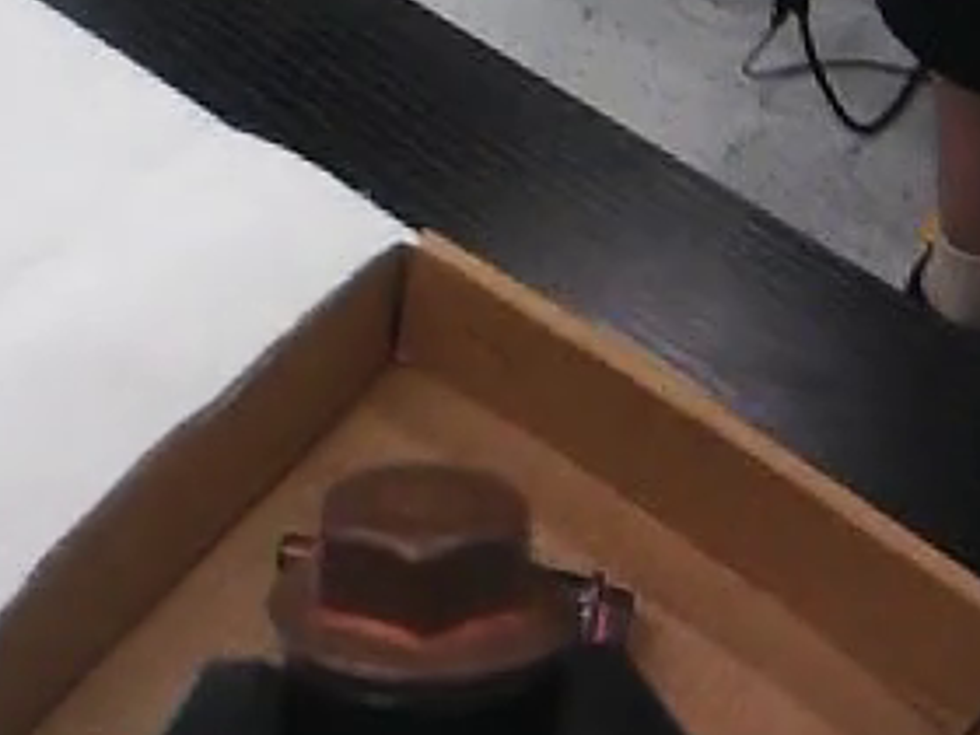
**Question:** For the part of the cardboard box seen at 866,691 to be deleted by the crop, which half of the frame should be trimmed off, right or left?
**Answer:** right

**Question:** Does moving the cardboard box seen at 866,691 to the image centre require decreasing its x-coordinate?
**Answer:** yes

